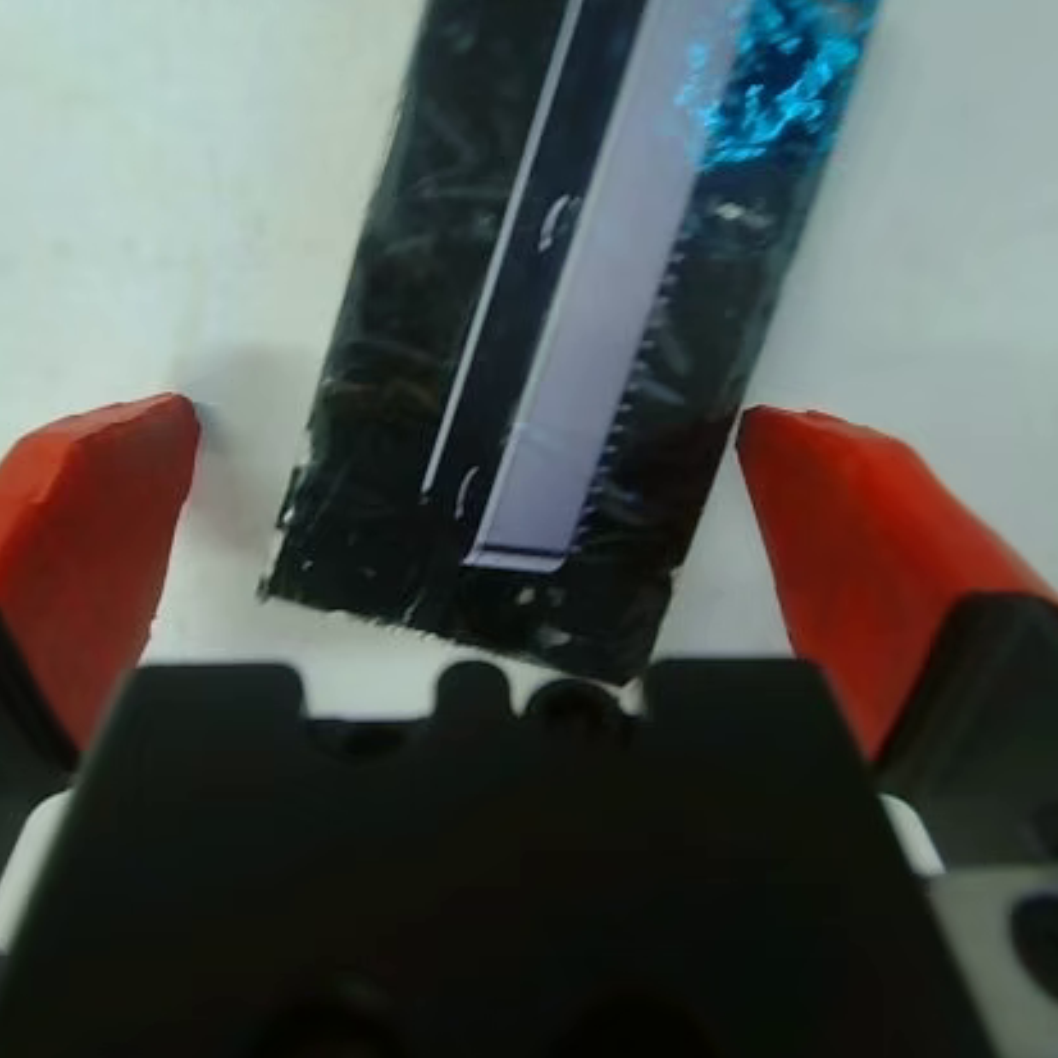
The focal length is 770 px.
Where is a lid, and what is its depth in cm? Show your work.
Position in the image: (595, 262)
Edge pixels: (383, 169), (776, 284)
Size in pixels = √((776 − 383)² + (284 − 169)²) = 409 px
Physical size ≈ 5.4 cm
Depth = focal length × physical size ÷ size in pixels = 770 × 5.4 ÷ 409 = 10.2 cm
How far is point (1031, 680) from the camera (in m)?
0.07
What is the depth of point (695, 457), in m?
0.11
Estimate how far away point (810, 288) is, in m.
0.13
